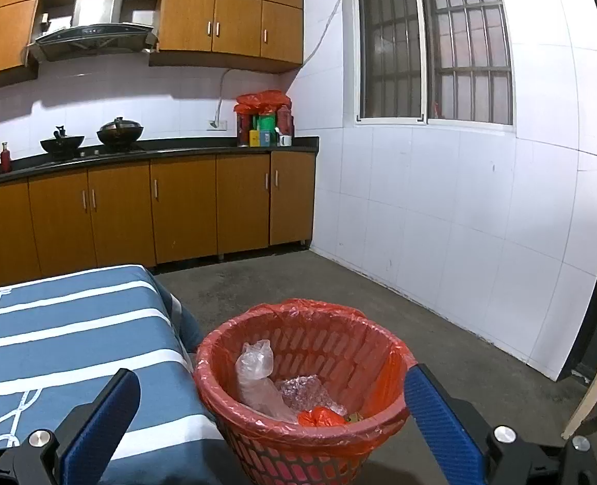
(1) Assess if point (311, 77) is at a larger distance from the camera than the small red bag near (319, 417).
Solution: yes
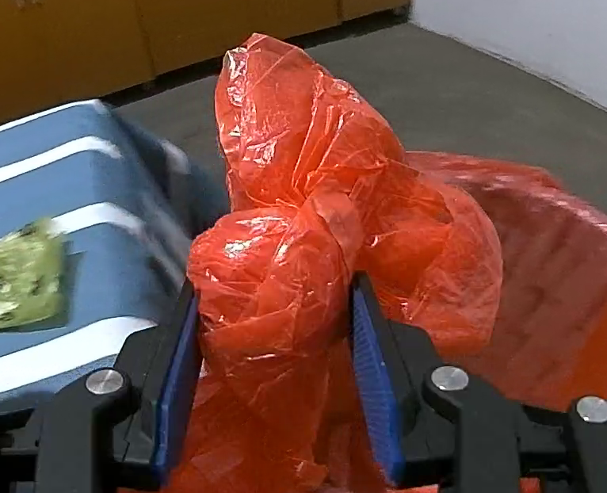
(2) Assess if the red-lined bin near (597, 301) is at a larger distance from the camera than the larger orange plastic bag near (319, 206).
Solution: yes
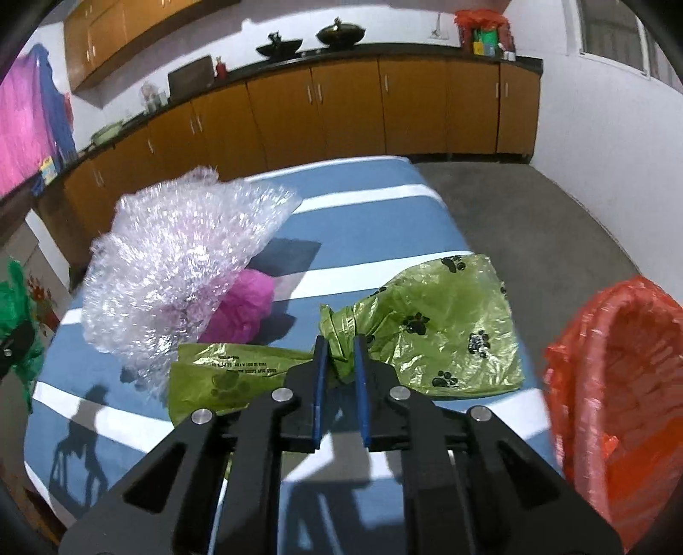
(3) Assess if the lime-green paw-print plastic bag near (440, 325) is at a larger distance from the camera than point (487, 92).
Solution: no
